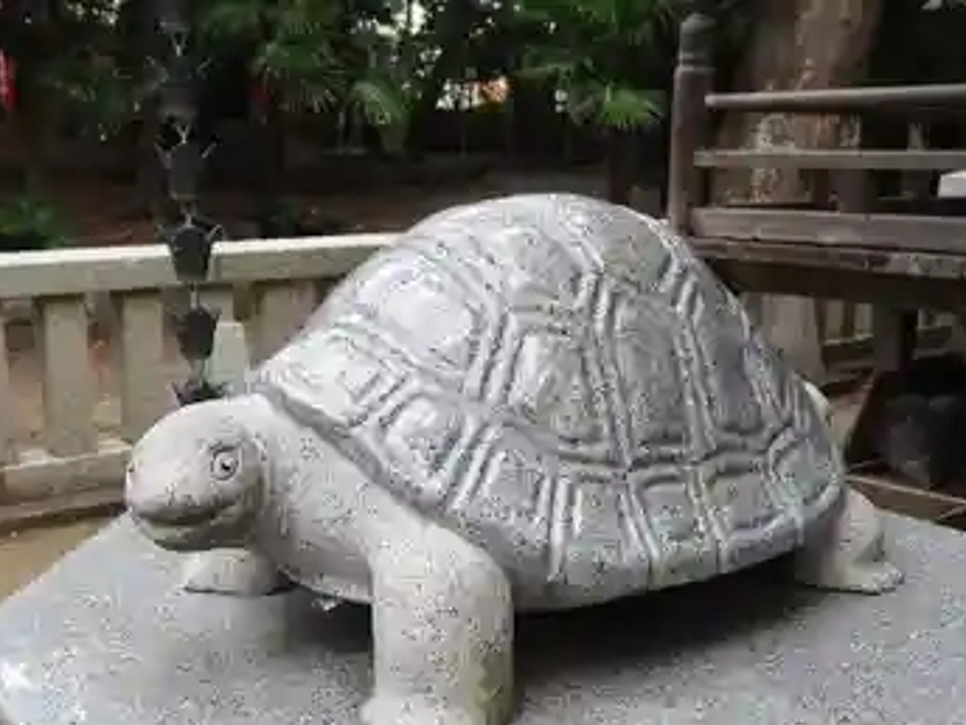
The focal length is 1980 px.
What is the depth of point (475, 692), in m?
1.714
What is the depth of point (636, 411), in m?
1.778
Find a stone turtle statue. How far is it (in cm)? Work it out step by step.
Pixel: (509, 453)
Opposite edges: (127, 504), (824, 403)
Apparent size = √((824 − 127)² + (504 − 403)²) = 704 px
Physical size ≈ 62.0 cm
Distance = focal length × physical size ÷ apparent size = 1980 × 62.0 ÷ 704 = 174.4 cm
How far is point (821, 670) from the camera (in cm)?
189.7
